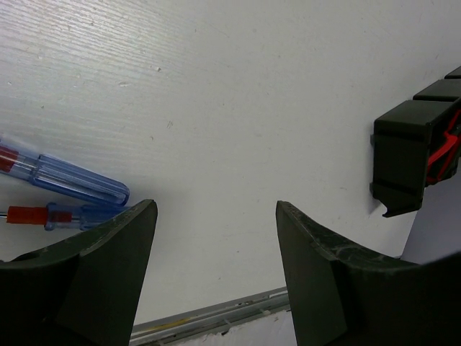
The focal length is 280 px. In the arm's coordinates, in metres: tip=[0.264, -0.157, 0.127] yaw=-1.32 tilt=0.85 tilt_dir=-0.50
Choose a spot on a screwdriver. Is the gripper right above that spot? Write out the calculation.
Screwdriver: pixel (83, 218)
Going straight down, the gripper lands at: (136, 164)
Error right in the image ≈ -0.047 m
Error up in the image ≈ -0.032 m
Image right, in the arm's axes = (cos(yaw), sin(yaw)) = (cos(-1.32), sin(-1.32)) = (0.248, -0.969)
Image up, in the arm's axes = (-sin(yaw), cos(yaw)) = (0.969, 0.248)
Move = error right · image right + error up · image up = -0.047 · (0.248, -0.969) + (-0.032) · (0.969, 0.248) = (-0.043, 0.038) m
Target = tip + move = (0.264, -0.157) + (-0.043, 0.038) = (0.221, -0.119) m
Length of the move = √((-0.043)² + 0.038²) = 0.057 m
Lined up (within 0.02 m)? 0.057 ≥ 0.02, so no
